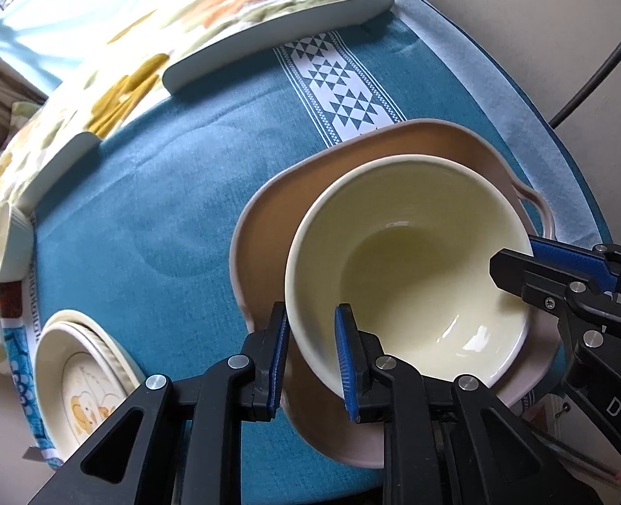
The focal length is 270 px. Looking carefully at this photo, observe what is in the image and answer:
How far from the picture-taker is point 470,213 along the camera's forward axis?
12.0cm

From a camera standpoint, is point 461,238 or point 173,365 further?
point 173,365

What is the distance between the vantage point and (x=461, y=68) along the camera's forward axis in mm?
172

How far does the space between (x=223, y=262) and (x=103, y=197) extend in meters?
0.174

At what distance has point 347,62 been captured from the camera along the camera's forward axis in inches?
8.65

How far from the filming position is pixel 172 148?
0.731 ft

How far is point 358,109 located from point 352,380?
0.209 meters

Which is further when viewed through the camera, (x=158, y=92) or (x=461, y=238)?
(x=158, y=92)

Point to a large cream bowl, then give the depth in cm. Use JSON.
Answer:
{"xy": [406, 276], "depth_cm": 14.6}

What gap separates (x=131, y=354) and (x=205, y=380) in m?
0.173

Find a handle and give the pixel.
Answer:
(547, 212)

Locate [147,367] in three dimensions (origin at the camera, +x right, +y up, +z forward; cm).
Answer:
(-13.2, -9.4, 17.8)

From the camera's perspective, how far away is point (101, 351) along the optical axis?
5.64 inches

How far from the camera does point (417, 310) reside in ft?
0.467

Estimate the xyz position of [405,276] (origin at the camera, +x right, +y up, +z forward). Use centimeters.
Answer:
(5.3, -1.4, 14.6)

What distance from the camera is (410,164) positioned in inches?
4.53

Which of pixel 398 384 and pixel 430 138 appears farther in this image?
pixel 430 138

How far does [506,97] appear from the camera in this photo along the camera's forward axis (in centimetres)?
14.6

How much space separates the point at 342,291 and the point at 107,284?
0.213 metres
